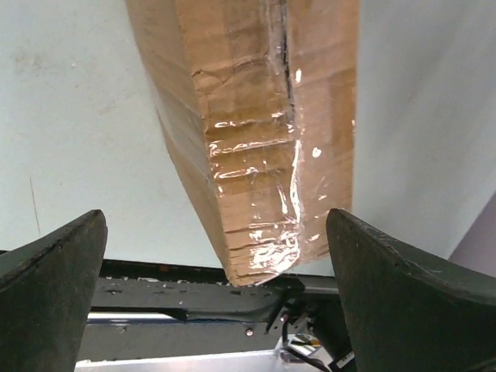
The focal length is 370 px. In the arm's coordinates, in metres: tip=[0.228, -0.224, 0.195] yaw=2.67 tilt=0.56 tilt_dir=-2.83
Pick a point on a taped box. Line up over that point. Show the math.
Taped box: at (245, 32)
Where the gripper would land: (124, 96)
Offset right in the image ≈ 0.018 m
Offset up in the image ≈ 0.069 m
Image right, in the arm's axes = (cos(yaw), sin(yaw)) = (cos(2.67), sin(2.67)) = (-0.891, 0.454)
Image up, in the arm's axes = (-sin(yaw), cos(yaw)) = (-0.454, -0.891)
Move = offset right · image right + offset up · image up = 0.018 · (-0.891, 0.454) + 0.069 · (-0.454, -0.891) = (-0.047, -0.053) m
Goal = tip + move = (0.228, -0.224) + (-0.047, -0.053) = (0.181, -0.277) m
Length of the move = √((-0.047)² + (-0.053)²) = 0.071 m
Already lined up (within 0.02 m)? 0.071 ≥ 0.02, so no
